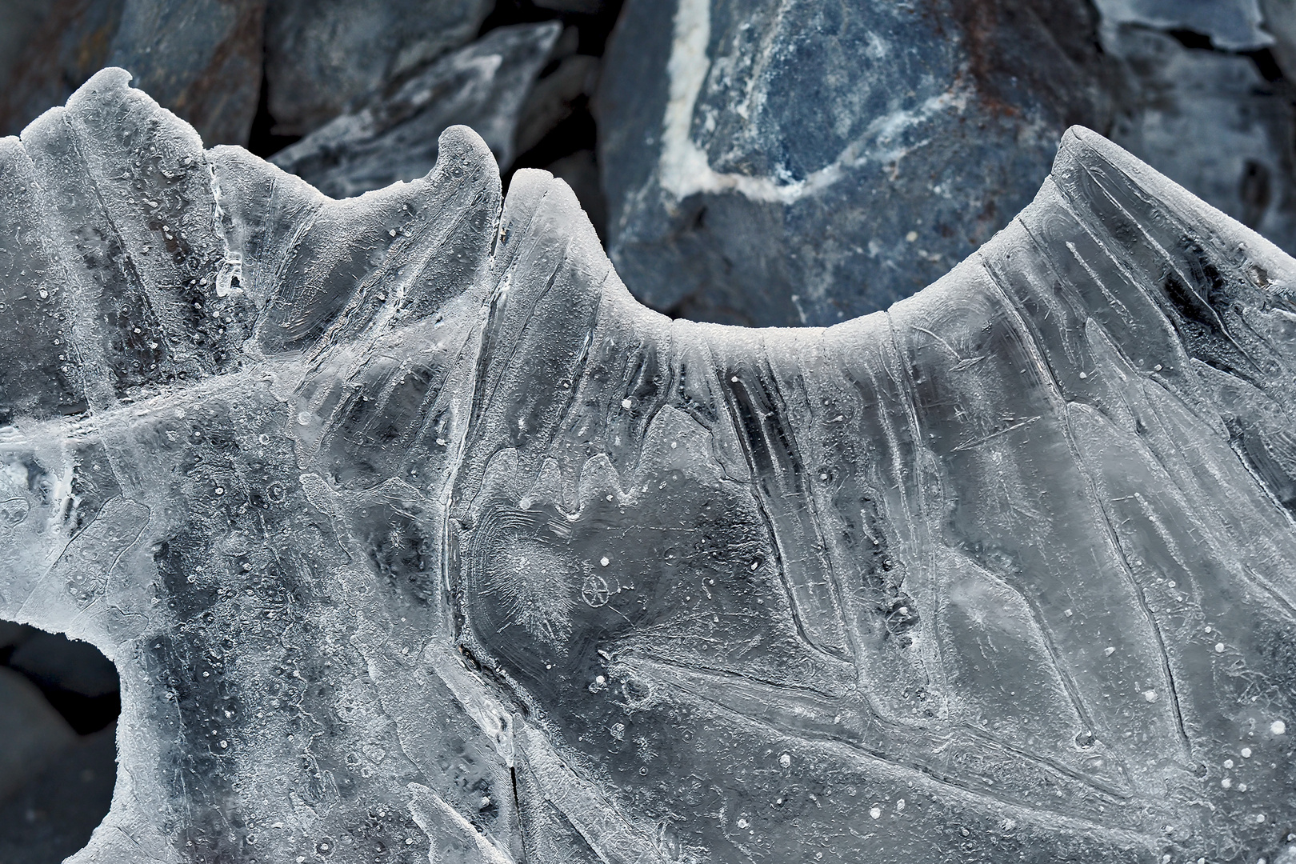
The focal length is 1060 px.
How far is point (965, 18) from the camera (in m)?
0.25
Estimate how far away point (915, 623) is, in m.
0.21
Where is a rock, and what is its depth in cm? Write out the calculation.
Position in the image: (426, 113)
Edge pixels: (302, 178), (559, 33)
Size in pixels = √((559 − 302)² + (178 − 33)²) = 295 px
True size ≈ 8.0 cm
Distance from the camera = focal length × true size / size in pixels = 1060 × 8.0 / 295 = 28.7 cm
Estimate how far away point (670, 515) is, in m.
0.21
